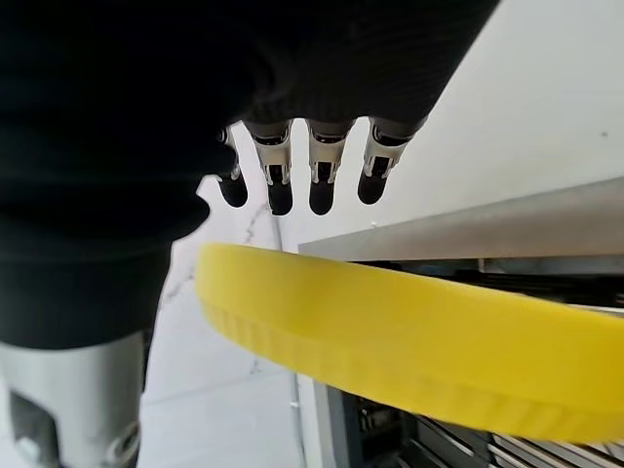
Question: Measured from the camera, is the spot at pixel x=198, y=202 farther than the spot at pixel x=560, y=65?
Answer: No.

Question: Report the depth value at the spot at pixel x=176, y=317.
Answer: 408 millimeters.

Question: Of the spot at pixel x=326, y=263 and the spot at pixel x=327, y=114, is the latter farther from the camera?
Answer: No.

